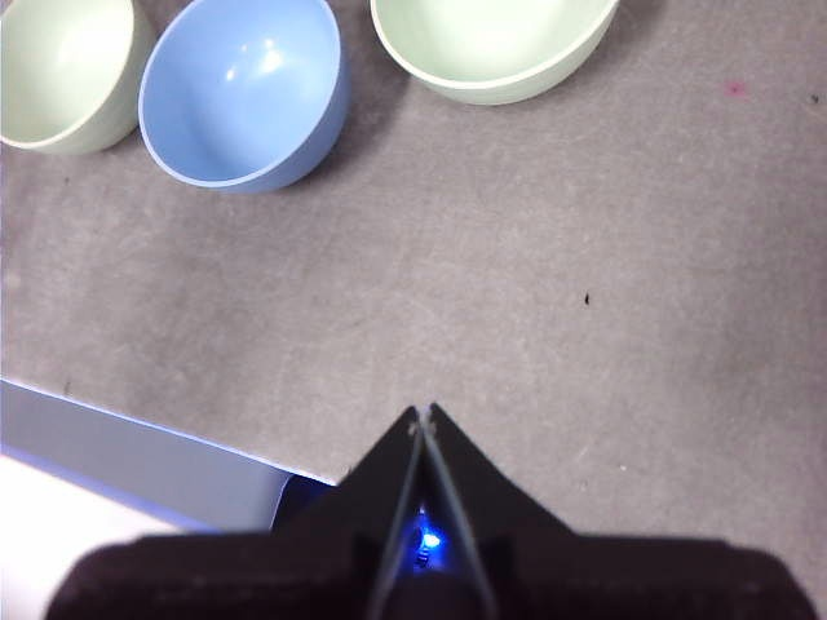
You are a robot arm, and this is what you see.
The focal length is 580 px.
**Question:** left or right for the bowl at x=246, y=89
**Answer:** left

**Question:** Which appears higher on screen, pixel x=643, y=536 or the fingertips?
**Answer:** the fingertips

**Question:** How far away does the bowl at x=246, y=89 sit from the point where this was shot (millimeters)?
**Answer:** 401

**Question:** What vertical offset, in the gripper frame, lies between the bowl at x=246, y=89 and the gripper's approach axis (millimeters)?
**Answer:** up 67

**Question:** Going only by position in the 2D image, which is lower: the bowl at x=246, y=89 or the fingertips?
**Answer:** the fingertips

